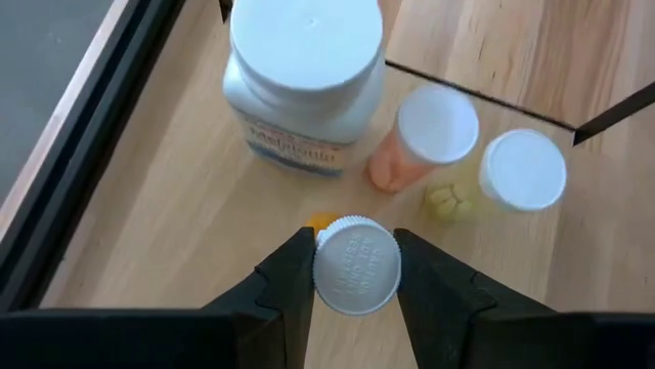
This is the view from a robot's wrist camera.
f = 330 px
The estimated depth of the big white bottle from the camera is 8.1 cm.
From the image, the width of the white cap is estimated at 2.8 cm.
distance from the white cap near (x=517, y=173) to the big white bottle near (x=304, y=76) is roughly 7.6 cm
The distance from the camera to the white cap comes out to 10.7 cm.
